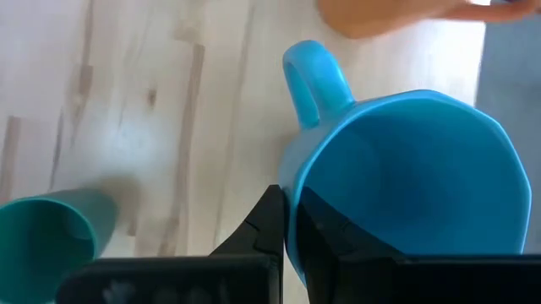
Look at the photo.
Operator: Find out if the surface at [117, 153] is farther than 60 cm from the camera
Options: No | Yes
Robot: No
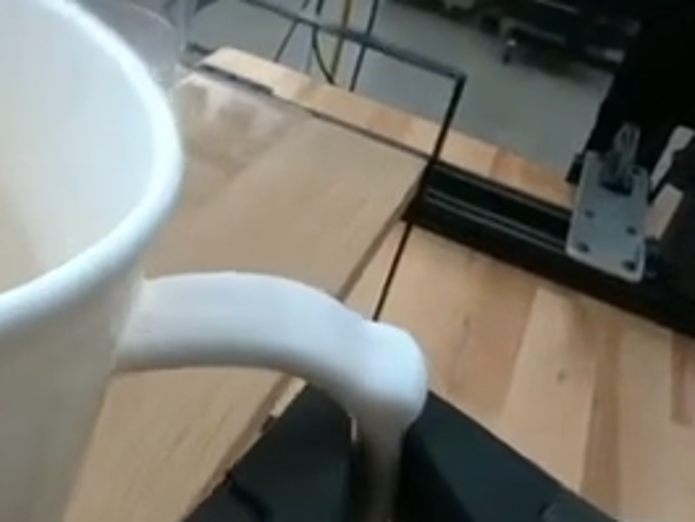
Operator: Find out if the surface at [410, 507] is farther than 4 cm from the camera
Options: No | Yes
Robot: Yes
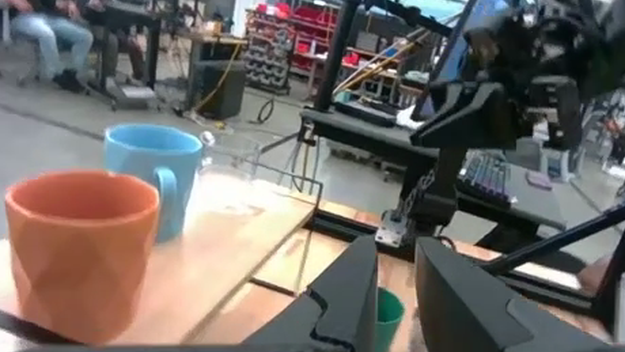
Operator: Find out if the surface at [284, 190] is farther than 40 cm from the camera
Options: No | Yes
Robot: Yes
